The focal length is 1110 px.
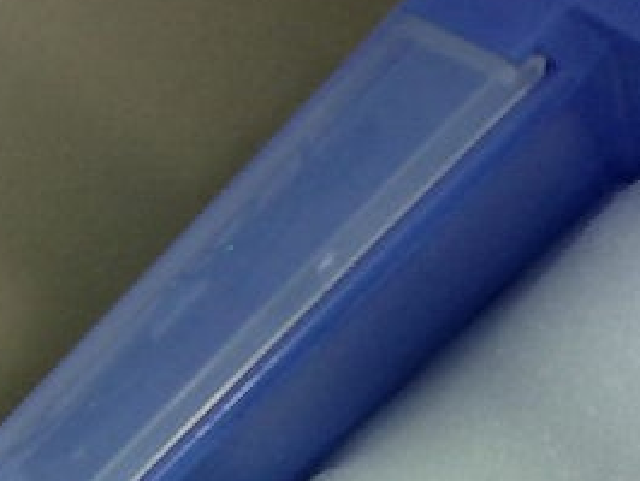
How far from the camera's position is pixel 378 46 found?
0.646 ft

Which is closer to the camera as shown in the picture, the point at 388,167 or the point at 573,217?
the point at 388,167

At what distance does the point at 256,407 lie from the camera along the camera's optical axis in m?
0.18

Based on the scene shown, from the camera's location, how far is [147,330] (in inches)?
7.85

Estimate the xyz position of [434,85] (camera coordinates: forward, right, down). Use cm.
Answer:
(18.5, 1.8, -2.5)

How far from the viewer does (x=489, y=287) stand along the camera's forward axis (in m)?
0.21

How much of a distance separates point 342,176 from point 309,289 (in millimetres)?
21

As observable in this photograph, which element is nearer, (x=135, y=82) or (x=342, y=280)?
(x=342, y=280)

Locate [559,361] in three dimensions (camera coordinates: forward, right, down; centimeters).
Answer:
(21.5, 4.6, 2.3)

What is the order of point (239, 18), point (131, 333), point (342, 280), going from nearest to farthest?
point (342, 280)
point (131, 333)
point (239, 18)

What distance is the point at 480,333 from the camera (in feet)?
0.71

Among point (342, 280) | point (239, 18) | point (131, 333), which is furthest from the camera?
point (239, 18)

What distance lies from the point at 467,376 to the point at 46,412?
0.08 m

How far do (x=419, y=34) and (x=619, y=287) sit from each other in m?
0.06

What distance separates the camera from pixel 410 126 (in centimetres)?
18.5

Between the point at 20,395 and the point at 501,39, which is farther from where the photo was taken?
the point at 20,395

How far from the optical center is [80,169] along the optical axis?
25.0 centimetres

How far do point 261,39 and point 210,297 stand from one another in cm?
7.5

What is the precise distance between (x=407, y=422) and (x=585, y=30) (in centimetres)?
8.3

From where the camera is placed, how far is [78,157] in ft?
0.82

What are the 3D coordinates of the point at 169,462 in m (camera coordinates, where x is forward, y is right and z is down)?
(0.183, -0.025, 0.037)

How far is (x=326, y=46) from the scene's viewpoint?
24.5 cm
